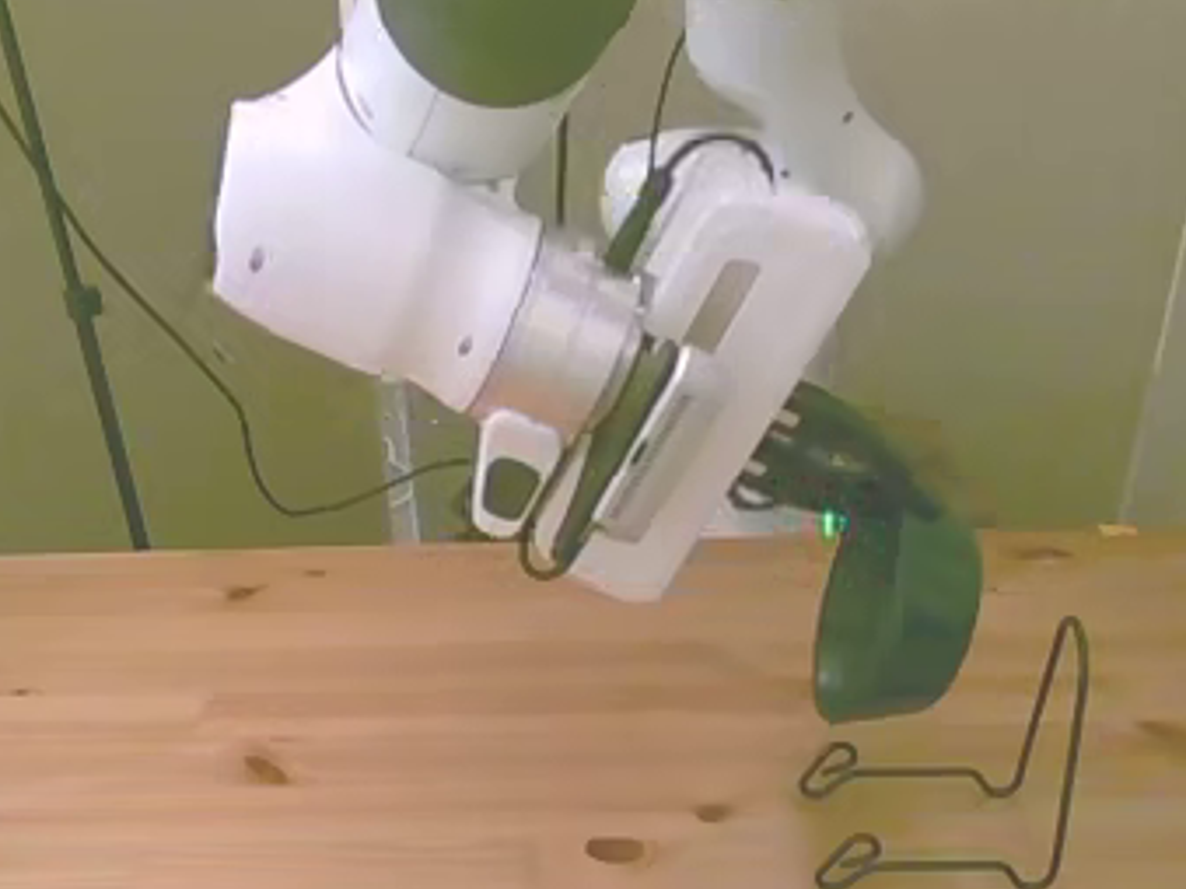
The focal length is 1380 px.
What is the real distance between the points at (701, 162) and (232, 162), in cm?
18.1
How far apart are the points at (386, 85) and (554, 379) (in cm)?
13.1
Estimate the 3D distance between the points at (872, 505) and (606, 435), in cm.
13.2
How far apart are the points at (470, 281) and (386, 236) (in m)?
0.037
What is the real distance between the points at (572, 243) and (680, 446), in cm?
9.9
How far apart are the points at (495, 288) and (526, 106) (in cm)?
6.9
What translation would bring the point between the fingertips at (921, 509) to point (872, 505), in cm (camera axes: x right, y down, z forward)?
-2.6, 0.0, -1.4
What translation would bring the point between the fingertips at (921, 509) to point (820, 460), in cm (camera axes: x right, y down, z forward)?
-5.3, -1.9, -2.9
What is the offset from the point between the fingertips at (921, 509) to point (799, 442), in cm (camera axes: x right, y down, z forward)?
-6.3, -2.6, -3.4
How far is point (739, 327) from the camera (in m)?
0.569
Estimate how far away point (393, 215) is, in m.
0.531
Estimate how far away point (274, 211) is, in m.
0.522
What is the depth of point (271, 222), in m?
0.523
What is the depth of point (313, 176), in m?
0.525
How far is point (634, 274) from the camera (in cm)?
57.4
